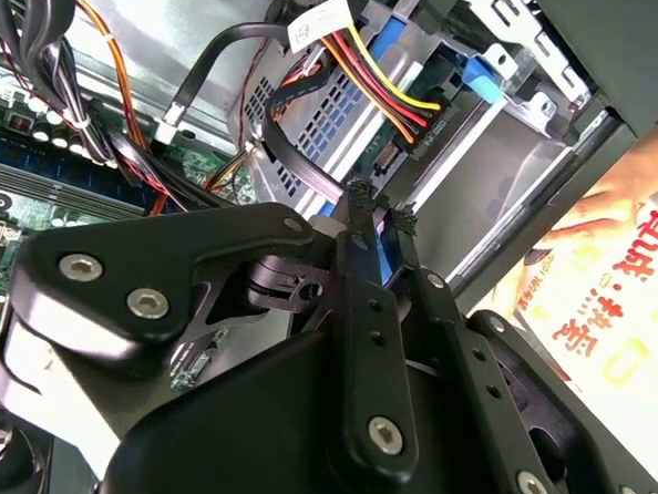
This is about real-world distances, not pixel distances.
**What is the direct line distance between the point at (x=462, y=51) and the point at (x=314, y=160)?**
~2.9 inches

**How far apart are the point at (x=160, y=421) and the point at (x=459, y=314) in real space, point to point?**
It comes to 3.1 inches.

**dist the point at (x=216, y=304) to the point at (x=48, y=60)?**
5.4 inches or so.

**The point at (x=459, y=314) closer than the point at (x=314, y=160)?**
yes

